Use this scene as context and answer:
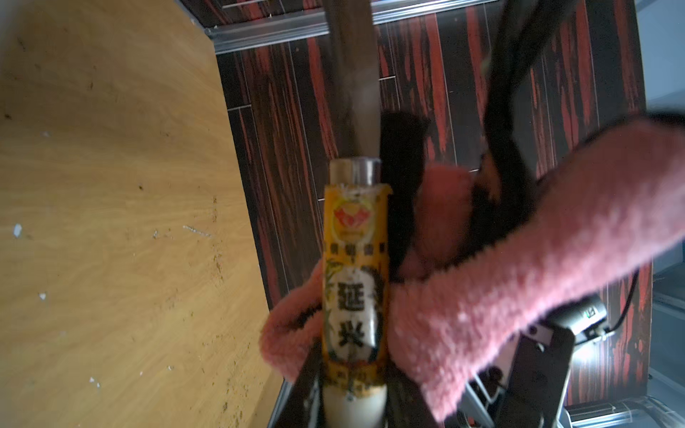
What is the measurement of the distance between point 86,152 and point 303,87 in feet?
1.34

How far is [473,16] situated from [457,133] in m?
0.24

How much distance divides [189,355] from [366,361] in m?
0.33

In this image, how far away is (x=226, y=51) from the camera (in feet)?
1.69

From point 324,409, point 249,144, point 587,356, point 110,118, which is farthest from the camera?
point 587,356

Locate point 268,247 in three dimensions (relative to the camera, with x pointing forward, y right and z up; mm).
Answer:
(574, -197, -68)

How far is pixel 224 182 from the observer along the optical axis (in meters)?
0.44

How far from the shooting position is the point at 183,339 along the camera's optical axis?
28.9 centimetres

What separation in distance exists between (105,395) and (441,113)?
0.65 meters

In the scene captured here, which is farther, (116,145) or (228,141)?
(228,141)

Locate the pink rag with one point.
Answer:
(526,259)

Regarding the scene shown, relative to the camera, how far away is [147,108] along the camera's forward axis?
11.50 inches

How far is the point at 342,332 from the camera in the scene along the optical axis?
0.06 metres

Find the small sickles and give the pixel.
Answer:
(354,282)

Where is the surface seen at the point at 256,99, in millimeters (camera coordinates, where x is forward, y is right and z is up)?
(534, -211, 245)

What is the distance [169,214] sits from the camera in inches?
11.75

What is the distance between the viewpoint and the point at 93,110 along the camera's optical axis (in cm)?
22.8

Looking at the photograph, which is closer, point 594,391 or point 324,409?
point 324,409

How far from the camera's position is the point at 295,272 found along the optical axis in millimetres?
584
